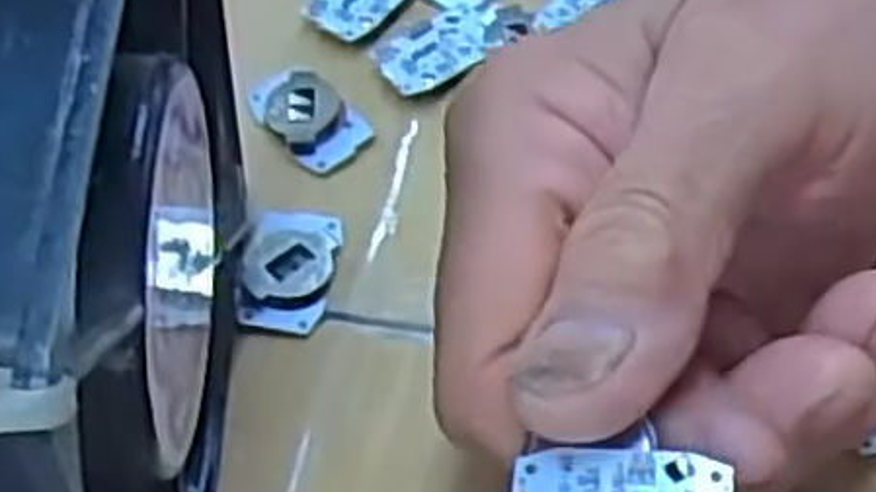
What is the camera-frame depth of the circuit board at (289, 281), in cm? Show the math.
Edges: (289, 211), (289, 336)
Physical size across the line of sight ≈ 2.6 cm
Size in pixels = 336 − 211 = 125 px
Focal length ≈ 1320 px
Depth = focal length × physical size / size in pixels = 1320 × 2.6 / 125 = 27.5 cm
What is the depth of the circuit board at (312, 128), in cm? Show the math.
Edges: (269, 78), (352, 163)
Physical size across the line of sight ≈ 2.7 cm
Size in pixels = √((352 − 269)² + (163 − 78)²) = 119 px
Depth = focal length × physical size / size in pixels = 1320 × 2.7 / 119 = 29.9 cm
